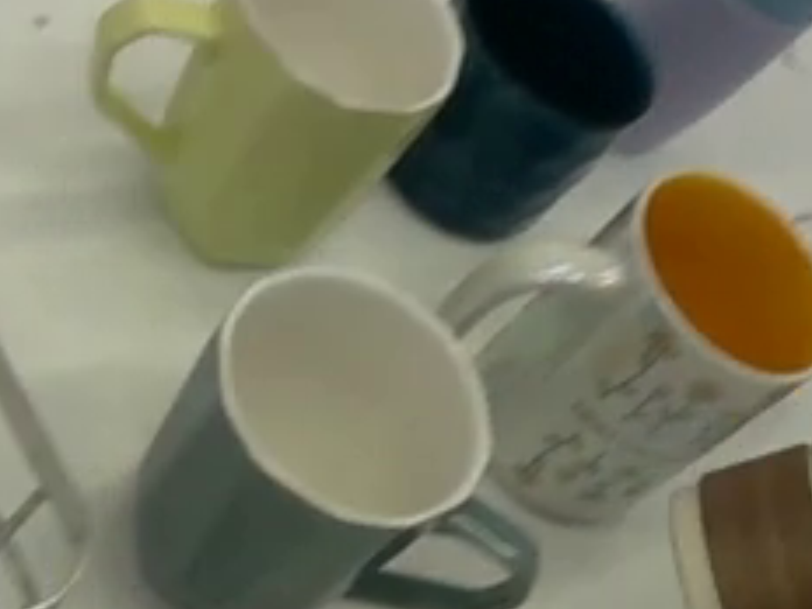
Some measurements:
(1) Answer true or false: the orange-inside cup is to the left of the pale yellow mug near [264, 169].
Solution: False
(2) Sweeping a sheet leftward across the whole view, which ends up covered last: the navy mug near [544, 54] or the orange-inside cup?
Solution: The navy mug
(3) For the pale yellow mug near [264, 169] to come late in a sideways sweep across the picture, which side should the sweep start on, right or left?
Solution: Right
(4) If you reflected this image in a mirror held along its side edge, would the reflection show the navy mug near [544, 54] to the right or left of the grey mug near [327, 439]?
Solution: Left
